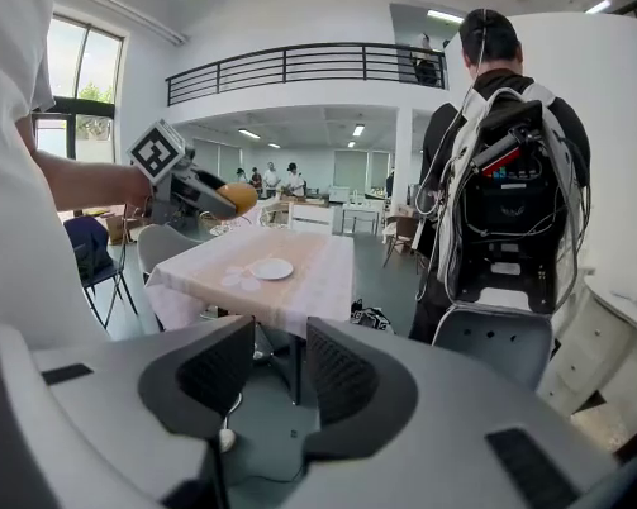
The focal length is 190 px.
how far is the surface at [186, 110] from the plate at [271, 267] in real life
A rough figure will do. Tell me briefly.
approx 4.7 m
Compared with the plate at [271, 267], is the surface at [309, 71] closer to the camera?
No.
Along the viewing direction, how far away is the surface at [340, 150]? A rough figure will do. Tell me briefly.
Somewhere near 5.5 m.
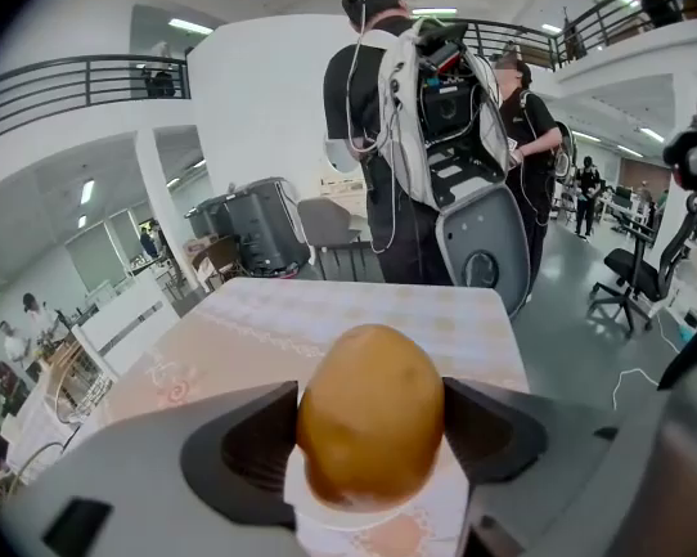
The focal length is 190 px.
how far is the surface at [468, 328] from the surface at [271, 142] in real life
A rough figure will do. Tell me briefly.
approx 2.8 m
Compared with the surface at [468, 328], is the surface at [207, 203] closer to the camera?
No.
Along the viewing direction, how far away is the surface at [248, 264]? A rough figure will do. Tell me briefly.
Somewhere near 2.2 m.
